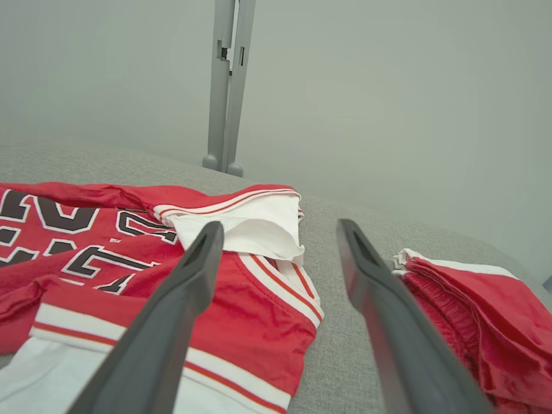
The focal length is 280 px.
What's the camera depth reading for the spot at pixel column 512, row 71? 0.542 metres.
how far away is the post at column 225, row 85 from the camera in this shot 0.643 metres.
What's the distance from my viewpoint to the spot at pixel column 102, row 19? 0.601 metres.
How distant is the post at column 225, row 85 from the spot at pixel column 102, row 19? 0.307 metres.
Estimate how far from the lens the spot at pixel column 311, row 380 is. 0.194 metres.
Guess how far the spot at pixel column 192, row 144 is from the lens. 0.734 metres.
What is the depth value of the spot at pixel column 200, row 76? 0.640 metres.
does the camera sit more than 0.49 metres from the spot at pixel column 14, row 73 Yes.
